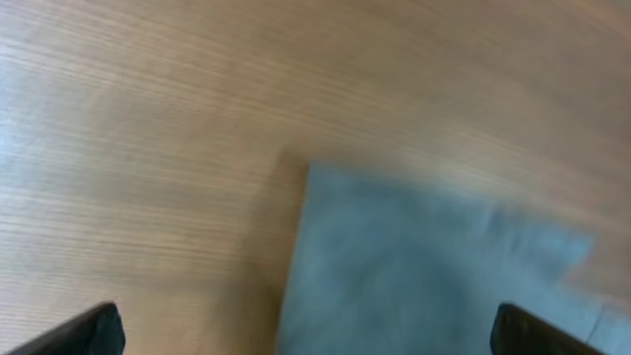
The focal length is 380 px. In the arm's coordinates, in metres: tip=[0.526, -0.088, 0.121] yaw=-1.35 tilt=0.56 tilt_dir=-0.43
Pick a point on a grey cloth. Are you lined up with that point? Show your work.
Grey cloth: at (413, 256)
Going straight down, the gripper lands at: (228, 241)
Gap right in the image ≈ 0.125 m
Gap up in the image ≈ -0.017 m
Image right, in the arm's axes = (cos(yaw), sin(yaw)) = (cos(-1.35), sin(-1.35)) = (0.219, -0.976)
Image up, in the arm's axes = (-sin(yaw), cos(yaw)) = (0.976, 0.219)
Move = gap right · image right + gap up · image up = 0.125 · (0.219, -0.976) + (-0.017) · (0.976, 0.219) = (0.011, -0.126) m
Goal = tip + move = (0.526, -0.088) + (0.011, -0.126) = (0.537, -0.214) m
Length of the move = √(0.011² + (-0.126)²) = 0.126 m
Lined up (within 0.02 m)? 0.126 ≥ 0.02, so no
